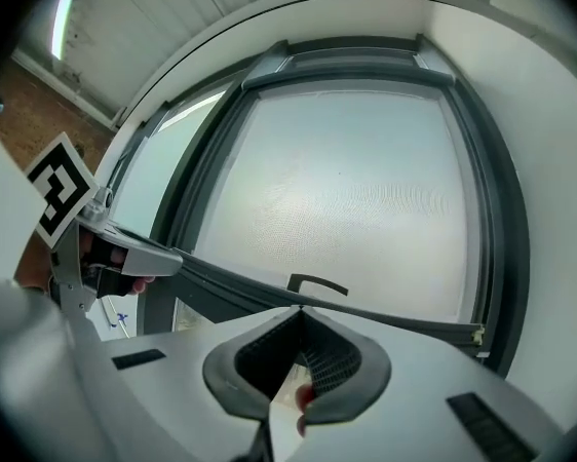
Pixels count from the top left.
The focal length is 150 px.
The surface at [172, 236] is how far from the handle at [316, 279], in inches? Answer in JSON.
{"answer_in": 17.5}
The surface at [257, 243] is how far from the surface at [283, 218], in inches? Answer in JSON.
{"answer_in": 3.9}
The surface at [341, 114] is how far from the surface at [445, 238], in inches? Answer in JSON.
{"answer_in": 19.2}
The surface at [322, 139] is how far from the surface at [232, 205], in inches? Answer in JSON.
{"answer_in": 13.7}
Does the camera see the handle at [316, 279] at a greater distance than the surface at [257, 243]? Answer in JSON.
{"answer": false}
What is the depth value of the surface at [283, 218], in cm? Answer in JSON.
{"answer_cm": 40.0}
